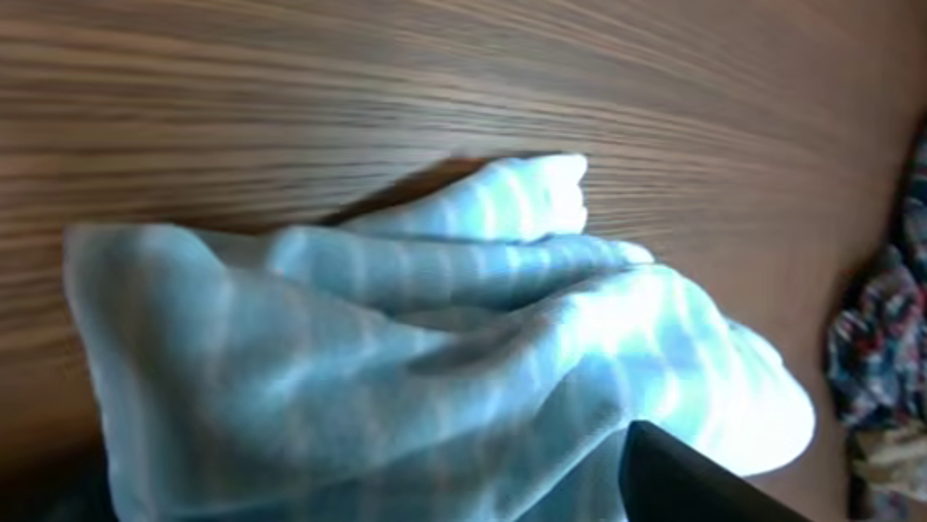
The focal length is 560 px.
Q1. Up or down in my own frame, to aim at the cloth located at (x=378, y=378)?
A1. up

